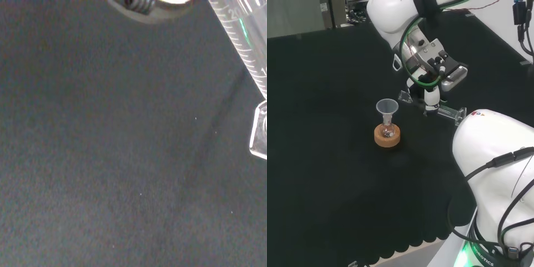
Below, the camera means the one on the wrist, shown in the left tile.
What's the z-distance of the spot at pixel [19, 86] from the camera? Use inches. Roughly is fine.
Its depth is about 9 in.
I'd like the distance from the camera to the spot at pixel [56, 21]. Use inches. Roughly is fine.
About 9 in.
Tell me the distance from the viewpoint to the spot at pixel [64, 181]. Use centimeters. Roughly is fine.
Depth: 25 cm.
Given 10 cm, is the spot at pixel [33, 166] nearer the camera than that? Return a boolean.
False
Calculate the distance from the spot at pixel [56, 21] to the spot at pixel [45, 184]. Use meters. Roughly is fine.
It's about 0.11 m.
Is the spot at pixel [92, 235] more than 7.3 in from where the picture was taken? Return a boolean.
True
